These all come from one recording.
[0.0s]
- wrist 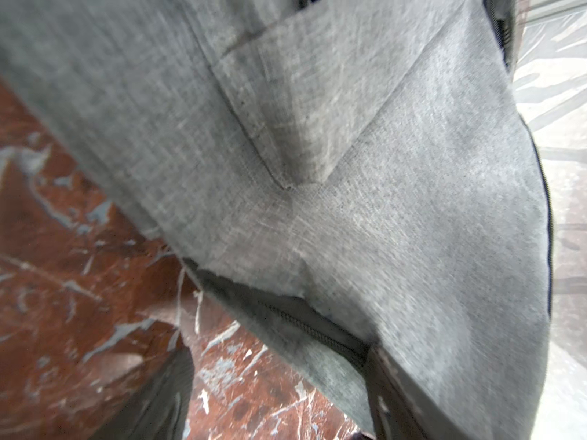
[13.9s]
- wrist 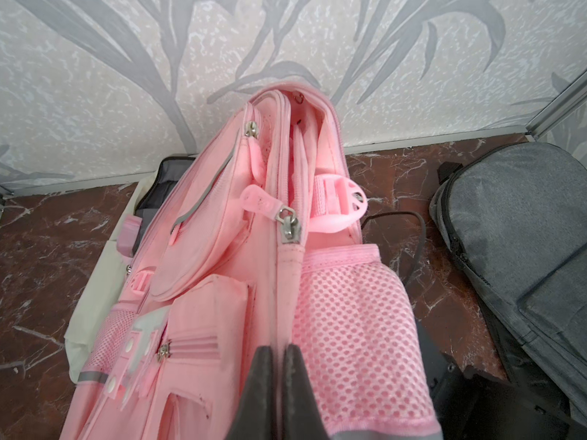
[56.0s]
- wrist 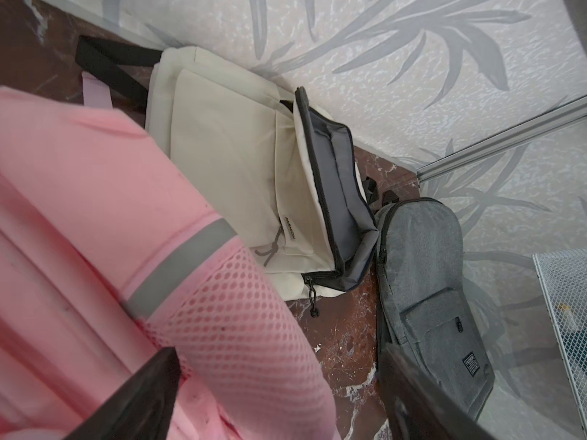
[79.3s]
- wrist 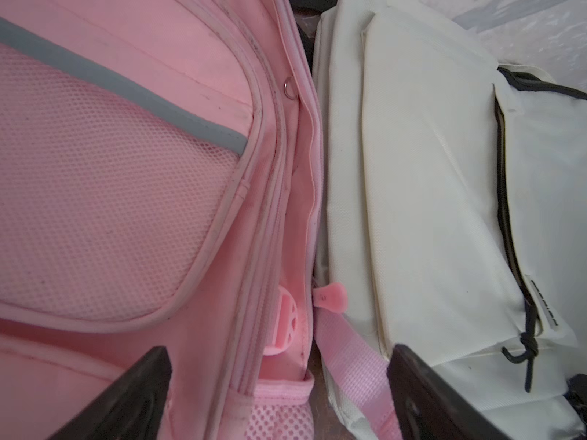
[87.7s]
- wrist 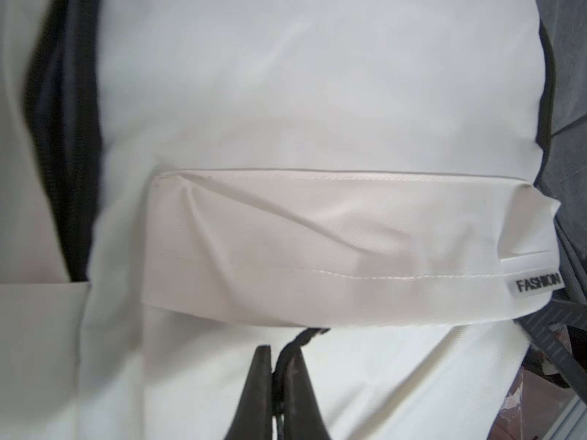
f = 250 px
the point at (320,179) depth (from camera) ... 12.5 centimetres
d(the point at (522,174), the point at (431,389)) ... 14.7 centimetres
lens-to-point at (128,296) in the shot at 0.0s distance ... 7.8 centimetres
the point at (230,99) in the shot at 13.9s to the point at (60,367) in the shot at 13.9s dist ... 46.3 centimetres
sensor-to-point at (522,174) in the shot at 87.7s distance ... 17.7 centimetres
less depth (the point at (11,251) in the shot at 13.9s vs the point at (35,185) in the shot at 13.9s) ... The point at (11,251) in the shot at 13.9s
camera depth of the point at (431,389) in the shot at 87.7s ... 16.3 centimetres
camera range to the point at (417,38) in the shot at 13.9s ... 39.9 centimetres
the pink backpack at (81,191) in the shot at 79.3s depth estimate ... 9.0 centimetres
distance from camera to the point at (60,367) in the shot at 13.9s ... 33.9 centimetres
